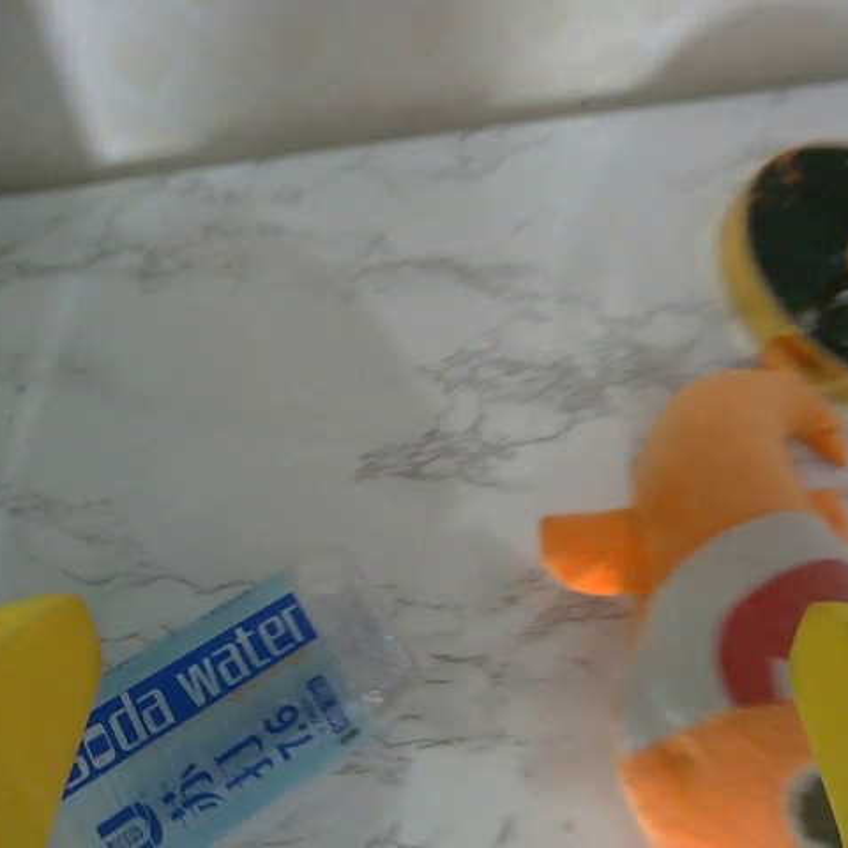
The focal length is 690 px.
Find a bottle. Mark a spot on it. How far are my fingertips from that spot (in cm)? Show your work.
Where the fingertips would meet: at (444, 636), depth ~ 9.5 cm
Bottle: at (212, 698), depth ~ 18.7 cm
Forward = object depth - fingertip depth = 18.7 - 9.5 = 9.2 cm
Right of the fingertips ~ -6.2 cm
Down from the fingertips ~ 4.6 cm
Straight-line distance = sqrt(forward**2 + right**2 + down**2) = sqrt(9.2**2 + (-6.2)**2 + 4.6**2) = 12.0 cm
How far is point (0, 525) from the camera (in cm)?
25.3
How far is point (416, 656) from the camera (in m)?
0.255
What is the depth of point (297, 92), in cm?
32.2
